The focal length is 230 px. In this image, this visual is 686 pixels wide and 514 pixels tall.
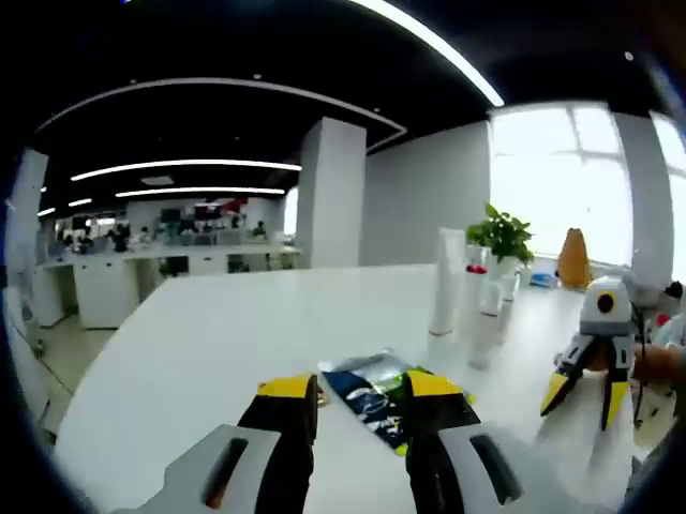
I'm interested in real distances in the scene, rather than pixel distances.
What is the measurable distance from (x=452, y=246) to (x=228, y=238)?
322.4 cm

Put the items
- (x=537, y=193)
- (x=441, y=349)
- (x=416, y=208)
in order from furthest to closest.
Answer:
(x=416, y=208), (x=537, y=193), (x=441, y=349)

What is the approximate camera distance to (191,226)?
3948 millimetres

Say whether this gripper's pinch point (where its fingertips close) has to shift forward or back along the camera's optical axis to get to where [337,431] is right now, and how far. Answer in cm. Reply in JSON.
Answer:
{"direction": "forward", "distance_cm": 4.9}

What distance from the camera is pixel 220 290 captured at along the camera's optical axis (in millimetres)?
617

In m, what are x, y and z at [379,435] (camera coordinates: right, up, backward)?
(0.023, -0.149, -0.166)

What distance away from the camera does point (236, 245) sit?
9.458ft

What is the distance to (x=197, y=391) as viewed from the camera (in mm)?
190

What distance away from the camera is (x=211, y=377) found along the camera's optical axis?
223mm

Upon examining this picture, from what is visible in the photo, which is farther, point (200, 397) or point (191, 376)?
point (191, 376)

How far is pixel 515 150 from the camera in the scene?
1.855m

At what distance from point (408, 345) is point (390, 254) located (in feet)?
10.827

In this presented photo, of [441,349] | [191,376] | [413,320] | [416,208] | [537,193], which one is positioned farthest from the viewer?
[416,208]

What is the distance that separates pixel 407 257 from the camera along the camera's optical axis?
3.294 metres

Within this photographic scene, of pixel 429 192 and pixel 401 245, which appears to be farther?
pixel 401 245

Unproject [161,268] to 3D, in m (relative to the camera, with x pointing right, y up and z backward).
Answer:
(-2.451, 0.036, -2.118)

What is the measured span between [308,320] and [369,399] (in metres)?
0.264

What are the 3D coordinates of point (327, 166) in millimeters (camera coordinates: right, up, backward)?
(-345, 1338, -2687)

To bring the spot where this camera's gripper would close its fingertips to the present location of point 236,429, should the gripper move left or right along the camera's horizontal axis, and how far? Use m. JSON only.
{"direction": "left", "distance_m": 0.035}

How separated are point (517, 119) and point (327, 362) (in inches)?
122.03

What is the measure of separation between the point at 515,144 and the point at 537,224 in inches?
38.64

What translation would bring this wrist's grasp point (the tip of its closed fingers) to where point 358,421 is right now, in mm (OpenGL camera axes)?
(7, -96, -63)

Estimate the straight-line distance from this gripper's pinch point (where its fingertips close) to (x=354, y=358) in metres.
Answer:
0.205

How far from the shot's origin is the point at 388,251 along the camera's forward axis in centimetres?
363.3

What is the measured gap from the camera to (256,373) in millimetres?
253

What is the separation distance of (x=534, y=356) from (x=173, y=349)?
1.966 feet
